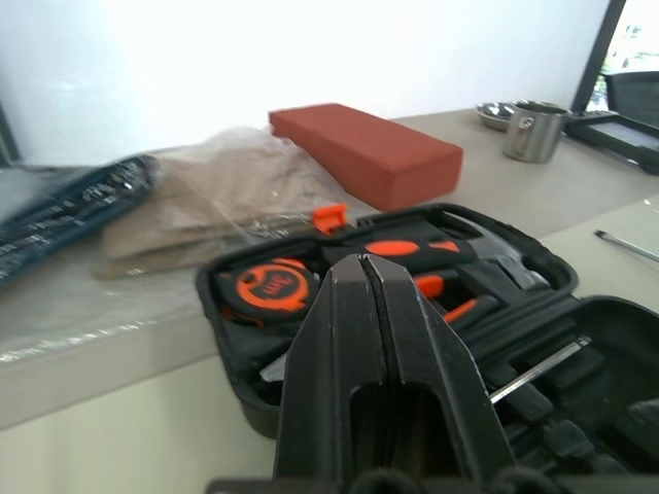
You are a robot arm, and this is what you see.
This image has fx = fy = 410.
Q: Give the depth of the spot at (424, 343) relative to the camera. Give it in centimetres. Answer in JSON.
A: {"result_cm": 6.2}
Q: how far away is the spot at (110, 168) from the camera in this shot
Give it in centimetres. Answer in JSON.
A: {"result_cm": 34.0}
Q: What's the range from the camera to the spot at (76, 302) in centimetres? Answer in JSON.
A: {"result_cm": 27.7}
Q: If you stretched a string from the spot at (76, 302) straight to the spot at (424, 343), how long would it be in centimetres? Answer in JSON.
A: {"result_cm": 28.6}
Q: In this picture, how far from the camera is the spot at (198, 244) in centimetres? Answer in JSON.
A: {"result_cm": 31.4}
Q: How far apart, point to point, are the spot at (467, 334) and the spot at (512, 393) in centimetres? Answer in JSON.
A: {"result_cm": 3.7}
